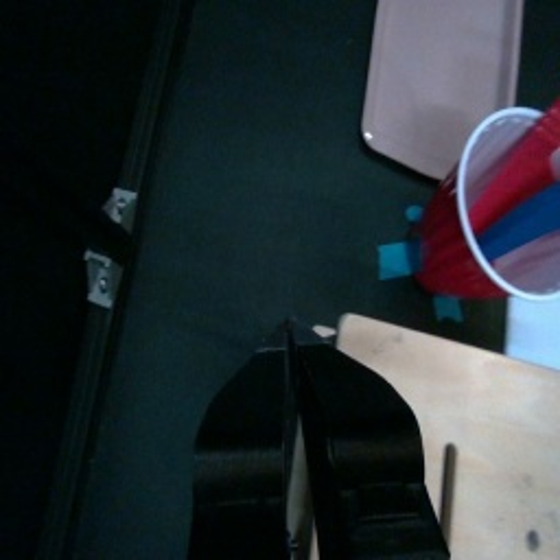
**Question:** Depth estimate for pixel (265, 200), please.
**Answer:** 12.6 in

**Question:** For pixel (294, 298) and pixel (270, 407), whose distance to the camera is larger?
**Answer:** Pixel (294, 298)

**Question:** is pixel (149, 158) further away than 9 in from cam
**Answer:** Yep

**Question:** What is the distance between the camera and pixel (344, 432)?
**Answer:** 2.9 in

